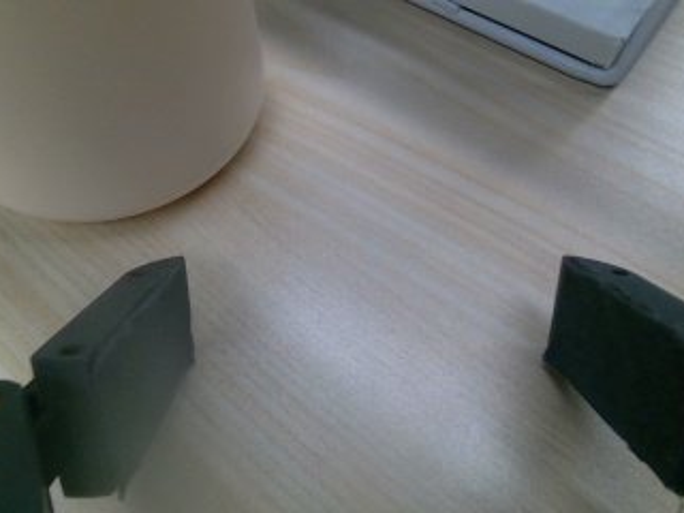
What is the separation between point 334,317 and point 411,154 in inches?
2.09

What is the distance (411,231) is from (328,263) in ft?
0.076

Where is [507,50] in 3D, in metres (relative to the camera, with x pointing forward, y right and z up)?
(0.152, 0.054, 0.067)

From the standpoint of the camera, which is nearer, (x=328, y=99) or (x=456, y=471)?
(x=456, y=471)

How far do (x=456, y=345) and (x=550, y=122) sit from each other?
76 millimetres

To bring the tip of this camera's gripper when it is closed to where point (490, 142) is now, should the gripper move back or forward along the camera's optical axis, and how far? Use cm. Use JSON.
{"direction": "forward", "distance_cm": 2.1}

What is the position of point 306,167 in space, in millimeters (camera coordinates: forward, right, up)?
(128, -10, 24)

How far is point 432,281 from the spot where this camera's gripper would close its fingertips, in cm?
1.6

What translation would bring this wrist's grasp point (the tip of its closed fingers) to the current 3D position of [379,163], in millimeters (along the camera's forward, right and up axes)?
(17, 4, 32)

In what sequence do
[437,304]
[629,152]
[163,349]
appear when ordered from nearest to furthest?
[163,349], [437,304], [629,152]

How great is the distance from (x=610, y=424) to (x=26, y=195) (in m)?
0.129

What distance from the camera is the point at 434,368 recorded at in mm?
102

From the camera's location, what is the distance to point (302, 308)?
0.356ft

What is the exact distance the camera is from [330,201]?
4.83 inches

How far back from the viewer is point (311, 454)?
94 mm

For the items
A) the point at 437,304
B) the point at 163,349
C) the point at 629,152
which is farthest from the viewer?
the point at 629,152

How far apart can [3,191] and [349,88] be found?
97 millimetres

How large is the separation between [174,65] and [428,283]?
2.86 inches

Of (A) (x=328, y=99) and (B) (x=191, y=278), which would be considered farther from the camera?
(A) (x=328, y=99)

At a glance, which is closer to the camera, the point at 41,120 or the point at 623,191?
the point at 41,120

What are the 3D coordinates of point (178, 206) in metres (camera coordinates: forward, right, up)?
(0.121, -0.043, 0.013)

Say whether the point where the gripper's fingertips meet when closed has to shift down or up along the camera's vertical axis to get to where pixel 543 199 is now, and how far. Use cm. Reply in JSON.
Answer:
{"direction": "up", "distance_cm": 2.1}

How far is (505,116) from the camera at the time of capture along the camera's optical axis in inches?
5.46

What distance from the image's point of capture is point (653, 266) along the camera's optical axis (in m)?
0.116

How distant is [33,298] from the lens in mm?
108

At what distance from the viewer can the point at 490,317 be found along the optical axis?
10.9 centimetres

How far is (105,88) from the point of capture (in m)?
0.088
